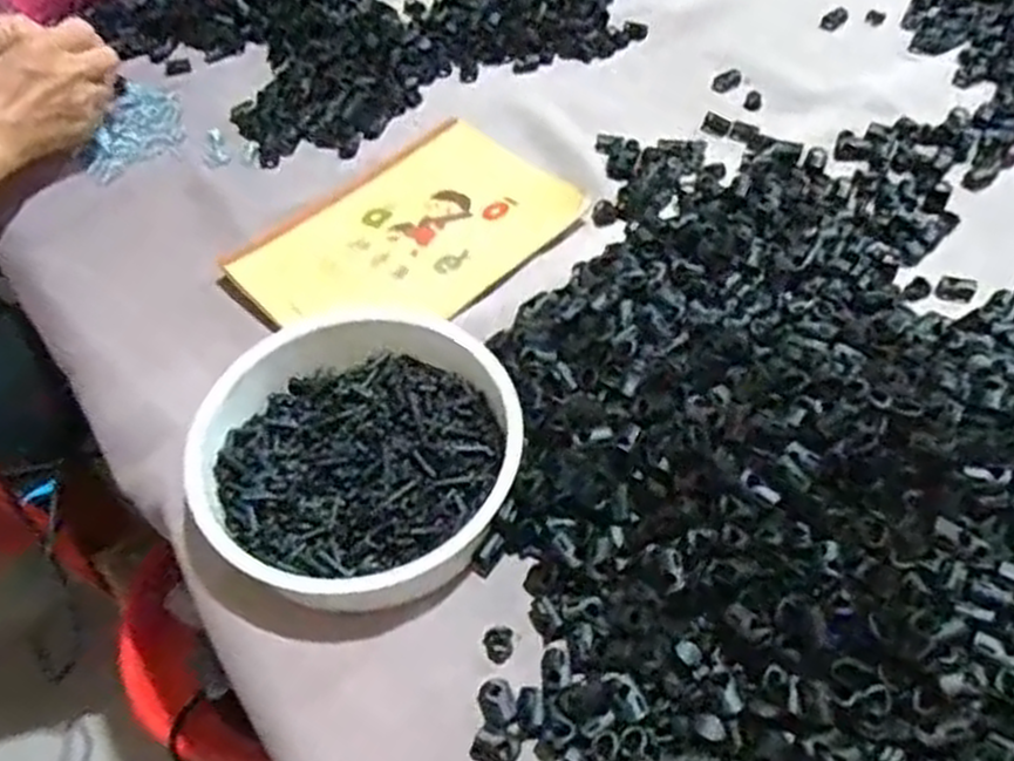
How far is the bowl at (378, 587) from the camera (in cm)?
48.4
